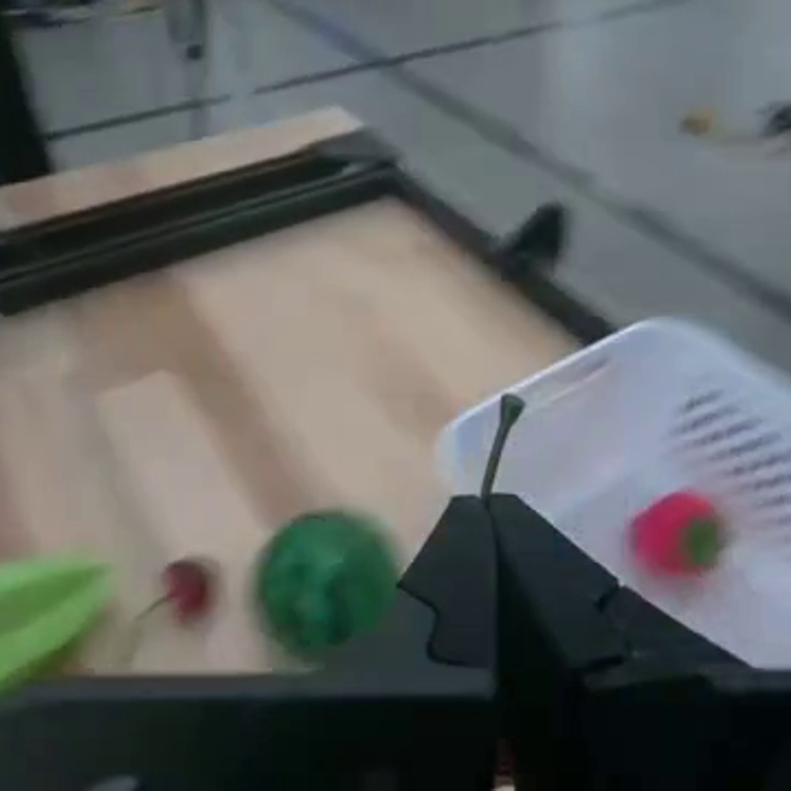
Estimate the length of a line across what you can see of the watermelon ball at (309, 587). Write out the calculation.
Actual size ≈ 5.5 cm
Edge pixels: (262, 618), (385, 540)
Size in the image = √((385 − 262)² + (618 − 540)²) = 146 px
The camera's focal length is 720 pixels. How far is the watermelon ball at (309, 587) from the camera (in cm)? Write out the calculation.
Distance from the camera = focal length × actual size / size in the image = 720 × 5.5 / 146 = 27.1 cm
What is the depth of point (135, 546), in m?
0.34
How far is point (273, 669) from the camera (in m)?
0.30
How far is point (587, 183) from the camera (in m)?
2.25
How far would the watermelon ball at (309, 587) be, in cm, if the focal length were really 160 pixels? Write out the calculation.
Distance from the camera = focal length × actual size / size in the image = 160 × 5.5 / 146 = 6.0 cm
